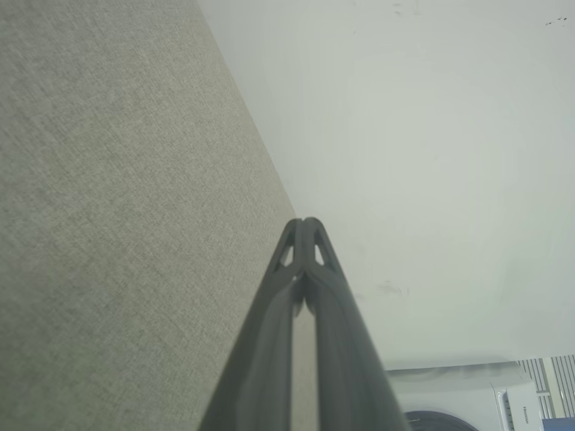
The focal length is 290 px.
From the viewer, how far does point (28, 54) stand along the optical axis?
14.1cm

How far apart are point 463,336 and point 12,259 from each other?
1.14m

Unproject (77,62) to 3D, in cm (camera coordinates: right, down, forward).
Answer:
(-11.5, -8.4, 16.4)

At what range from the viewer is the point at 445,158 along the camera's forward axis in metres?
0.57

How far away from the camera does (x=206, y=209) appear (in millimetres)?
243

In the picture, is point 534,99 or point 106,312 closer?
point 106,312

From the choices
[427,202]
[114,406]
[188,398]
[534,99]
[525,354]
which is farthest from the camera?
[525,354]

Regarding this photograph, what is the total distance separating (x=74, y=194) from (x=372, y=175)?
1.844 feet

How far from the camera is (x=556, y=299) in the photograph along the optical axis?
743 millimetres

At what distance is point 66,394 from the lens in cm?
13.6

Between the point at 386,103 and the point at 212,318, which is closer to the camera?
the point at 212,318

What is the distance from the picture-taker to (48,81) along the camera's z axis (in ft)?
0.48

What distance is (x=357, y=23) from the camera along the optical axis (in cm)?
46.3

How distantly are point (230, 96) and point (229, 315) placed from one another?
234 mm

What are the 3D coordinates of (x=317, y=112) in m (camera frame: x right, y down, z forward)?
(0.057, -0.202, 0.565)

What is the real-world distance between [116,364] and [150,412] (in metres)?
0.04

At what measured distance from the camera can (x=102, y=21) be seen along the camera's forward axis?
18.3cm

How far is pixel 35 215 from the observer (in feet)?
0.44

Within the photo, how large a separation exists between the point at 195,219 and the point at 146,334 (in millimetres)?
85

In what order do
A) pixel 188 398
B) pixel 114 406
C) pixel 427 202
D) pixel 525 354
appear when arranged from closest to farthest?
1. pixel 114 406
2. pixel 188 398
3. pixel 427 202
4. pixel 525 354

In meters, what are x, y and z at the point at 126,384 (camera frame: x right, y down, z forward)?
(-0.085, 0.089, 0.161)

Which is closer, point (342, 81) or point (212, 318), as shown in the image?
point (212, 318)

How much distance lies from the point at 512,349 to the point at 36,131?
1.24m
